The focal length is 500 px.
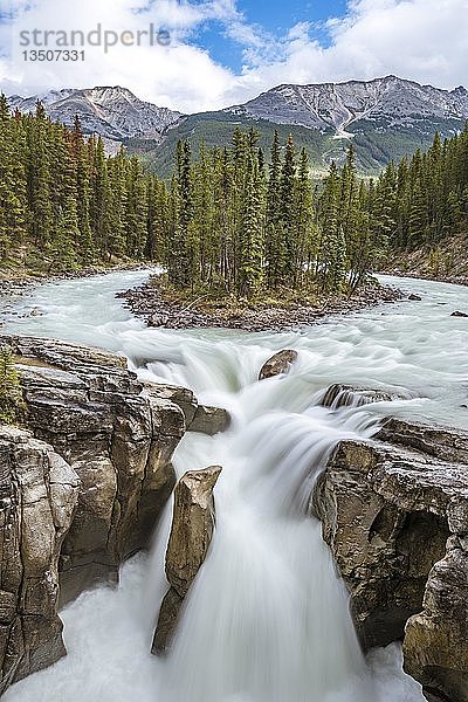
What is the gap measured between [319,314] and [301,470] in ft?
70.5

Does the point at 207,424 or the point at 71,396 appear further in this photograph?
the point at 207,424

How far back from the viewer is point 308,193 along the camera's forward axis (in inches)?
1651

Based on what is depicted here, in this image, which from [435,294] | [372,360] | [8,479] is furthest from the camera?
[435,294]

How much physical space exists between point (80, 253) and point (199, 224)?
25155 mm

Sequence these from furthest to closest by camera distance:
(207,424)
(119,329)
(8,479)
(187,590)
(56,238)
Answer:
(56,238) → (119,329) → (207,424) → (187,590) → (8,479)

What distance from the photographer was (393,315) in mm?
30344

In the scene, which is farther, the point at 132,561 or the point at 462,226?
the point at 462,226

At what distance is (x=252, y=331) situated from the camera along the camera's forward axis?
25328 mm

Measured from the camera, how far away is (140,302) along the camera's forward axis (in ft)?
105

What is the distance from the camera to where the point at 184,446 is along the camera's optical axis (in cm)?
1219

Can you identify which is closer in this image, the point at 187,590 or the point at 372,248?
the point at 187,590

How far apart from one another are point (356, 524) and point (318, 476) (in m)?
1.62

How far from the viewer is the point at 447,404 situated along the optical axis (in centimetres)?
1238

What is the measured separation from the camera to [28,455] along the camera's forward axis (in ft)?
25.9

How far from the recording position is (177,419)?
10891 mm

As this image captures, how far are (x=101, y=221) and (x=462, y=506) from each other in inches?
2484

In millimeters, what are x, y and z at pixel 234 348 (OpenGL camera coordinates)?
(24, 118, -20156)

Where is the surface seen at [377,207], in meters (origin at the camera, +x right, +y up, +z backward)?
(20.73, 20.73, -72.25)

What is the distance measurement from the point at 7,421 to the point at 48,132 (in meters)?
59.2

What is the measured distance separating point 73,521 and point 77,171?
60512mm

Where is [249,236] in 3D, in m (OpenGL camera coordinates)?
(1.08, 7.82, -34.25)

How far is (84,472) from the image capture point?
369 inches
